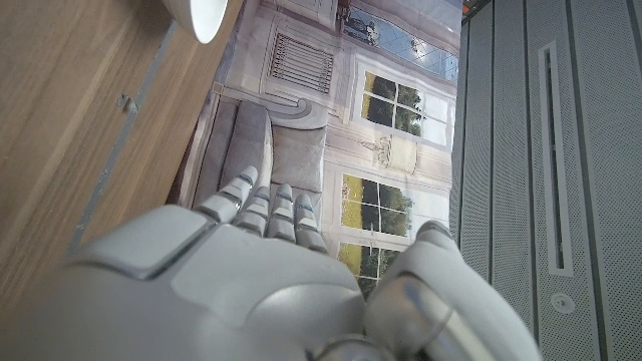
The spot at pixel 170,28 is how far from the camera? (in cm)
32.8 centimetres.

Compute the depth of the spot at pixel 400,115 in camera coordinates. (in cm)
78.6 centimetres.

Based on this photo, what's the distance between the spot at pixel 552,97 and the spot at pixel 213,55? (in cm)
161.2 centimetres.

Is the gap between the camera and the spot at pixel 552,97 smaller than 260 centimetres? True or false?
True.

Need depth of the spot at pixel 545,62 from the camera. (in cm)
125.9 centimetres.

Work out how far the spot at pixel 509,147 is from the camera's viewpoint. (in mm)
1309 millimetres.

